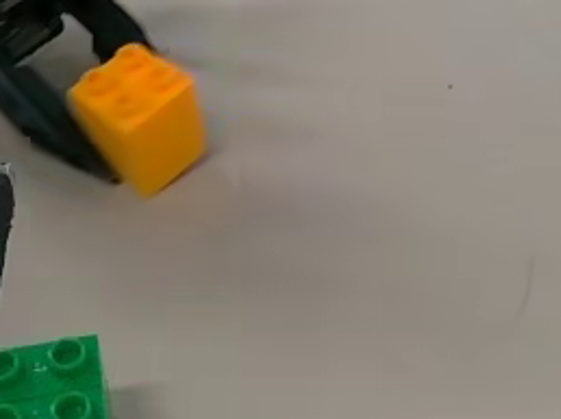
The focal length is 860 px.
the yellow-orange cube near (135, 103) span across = 0.039 metres
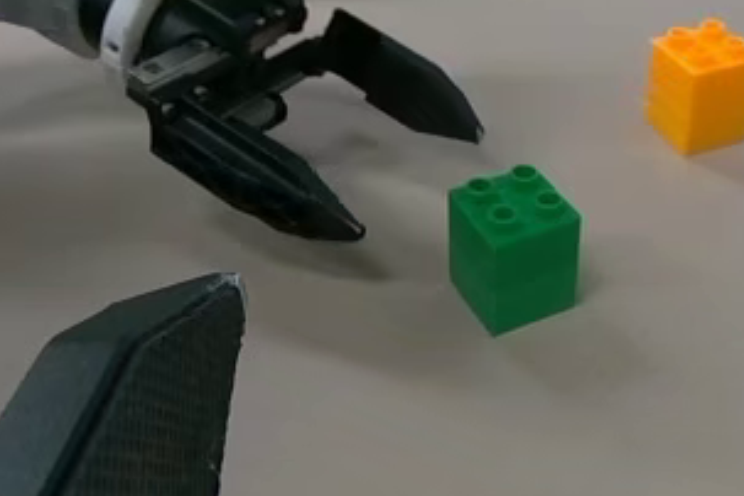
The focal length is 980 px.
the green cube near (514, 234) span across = 0.041 metres
